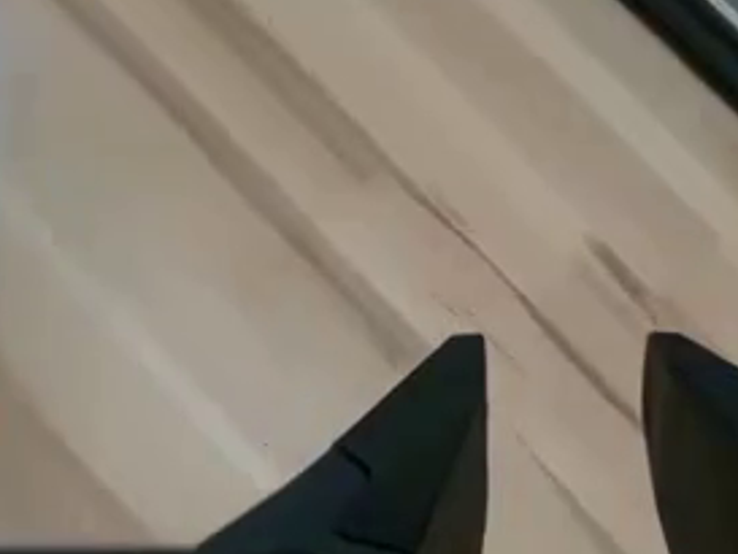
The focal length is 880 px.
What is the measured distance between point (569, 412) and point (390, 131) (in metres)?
0.14

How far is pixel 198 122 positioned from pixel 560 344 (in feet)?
0.60

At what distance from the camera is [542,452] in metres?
0.35

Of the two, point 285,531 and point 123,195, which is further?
point 123,195

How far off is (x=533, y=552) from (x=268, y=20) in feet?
0.85

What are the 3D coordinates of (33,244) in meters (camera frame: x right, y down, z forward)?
(-0.132, -0.014, 0.371)

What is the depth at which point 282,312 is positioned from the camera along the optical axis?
1.199 ft

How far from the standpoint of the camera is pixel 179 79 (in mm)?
394

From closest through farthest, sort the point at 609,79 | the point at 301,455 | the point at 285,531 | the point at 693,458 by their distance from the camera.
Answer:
the point at 285,531, the point at 693,458, the point at 301,455, the point at 609,79

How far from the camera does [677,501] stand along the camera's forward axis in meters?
0.09

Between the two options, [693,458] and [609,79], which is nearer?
[693,458]

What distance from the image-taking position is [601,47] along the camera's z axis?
406 millimetres

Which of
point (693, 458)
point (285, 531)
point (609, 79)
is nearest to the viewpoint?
point (285, 531)

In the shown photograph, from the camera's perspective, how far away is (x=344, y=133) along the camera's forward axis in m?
0.39

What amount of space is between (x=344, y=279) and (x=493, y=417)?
8.3cm

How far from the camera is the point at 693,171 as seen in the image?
15.29 inches

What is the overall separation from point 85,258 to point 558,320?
195mm

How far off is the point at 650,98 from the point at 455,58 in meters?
0.09

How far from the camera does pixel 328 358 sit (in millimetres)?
361

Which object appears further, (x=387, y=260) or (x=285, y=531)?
(x=387, y=260)

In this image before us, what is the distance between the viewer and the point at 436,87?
397 mm

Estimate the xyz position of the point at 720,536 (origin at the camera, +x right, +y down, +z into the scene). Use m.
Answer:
(0.033, 0.024, 0.079)

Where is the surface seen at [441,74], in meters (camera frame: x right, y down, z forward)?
(0.035, -0.093, 0.399)
